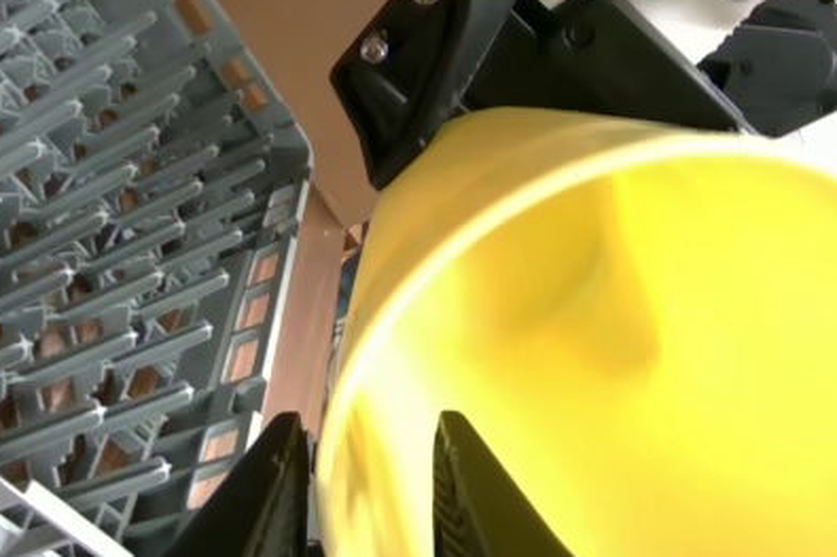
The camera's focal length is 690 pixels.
In the direction the gripper is pointing, how far off is the yellow cup in inches? Answer in a sentence.

Only counting the approach direction, the yellow cup is forward of the fingertip plane by 1.7 in.

Is the target, the yellow cup, left or right of where the fingers are? Answer in a sentence.

In the photo, the yellow cup is found to the right of the gripper.

